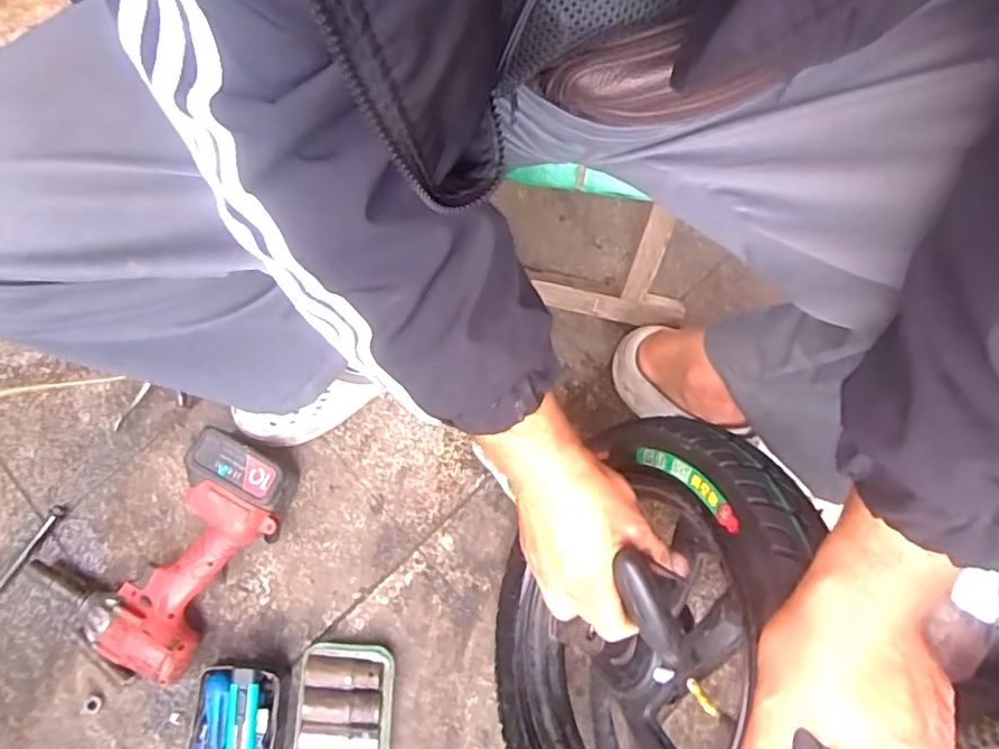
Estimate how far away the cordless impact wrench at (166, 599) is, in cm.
68.4
